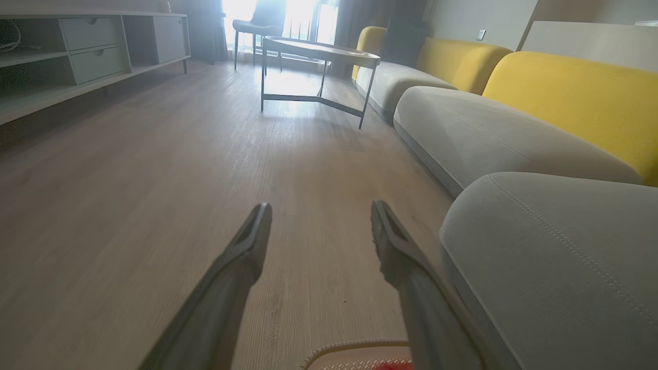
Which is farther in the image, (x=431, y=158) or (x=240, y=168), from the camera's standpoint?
(x=431, y=158)

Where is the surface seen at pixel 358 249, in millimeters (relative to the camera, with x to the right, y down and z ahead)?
(97, 227, 775)

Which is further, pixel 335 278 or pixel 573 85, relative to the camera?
pixel 573 85

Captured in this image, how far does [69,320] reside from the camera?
485mm

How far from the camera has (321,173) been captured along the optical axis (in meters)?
1.13

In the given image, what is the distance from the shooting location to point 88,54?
45.67 inches

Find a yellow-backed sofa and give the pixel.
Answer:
(566, 87)

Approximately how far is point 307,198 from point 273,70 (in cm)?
228.1

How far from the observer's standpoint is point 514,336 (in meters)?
0.46

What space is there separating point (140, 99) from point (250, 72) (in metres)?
1.29

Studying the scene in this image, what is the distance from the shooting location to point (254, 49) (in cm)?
289.0

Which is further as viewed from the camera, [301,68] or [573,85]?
[301,68]

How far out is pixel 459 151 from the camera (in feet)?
3.29

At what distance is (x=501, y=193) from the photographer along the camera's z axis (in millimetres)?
550

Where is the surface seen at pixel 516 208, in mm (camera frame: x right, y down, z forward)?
(392, 67, 510)

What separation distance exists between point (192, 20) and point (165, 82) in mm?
1233

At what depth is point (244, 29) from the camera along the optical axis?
252.1 centimetres

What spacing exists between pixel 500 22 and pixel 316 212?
2.22 m
